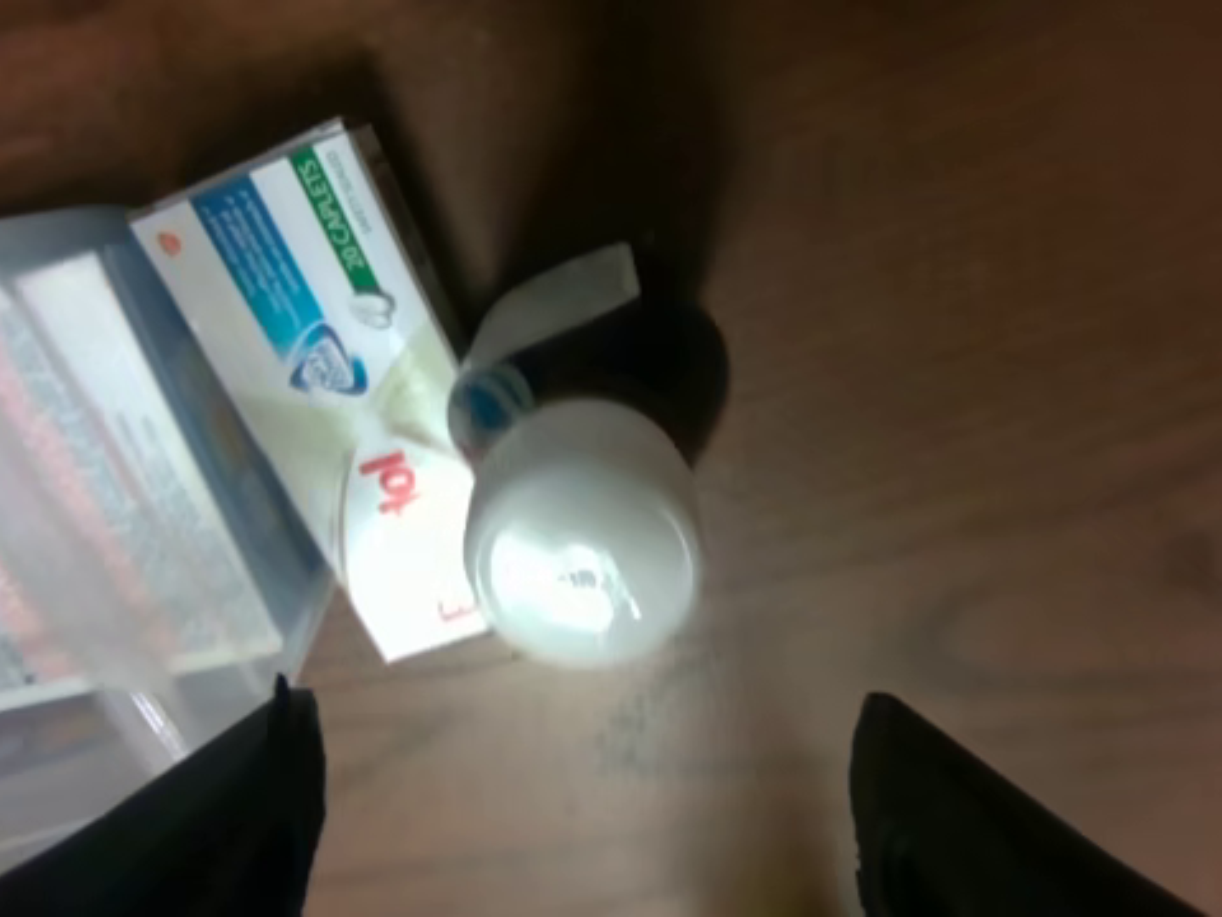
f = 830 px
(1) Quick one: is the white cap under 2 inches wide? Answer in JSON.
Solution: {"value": true}
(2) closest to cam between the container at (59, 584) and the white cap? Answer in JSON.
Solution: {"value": "white cap"}
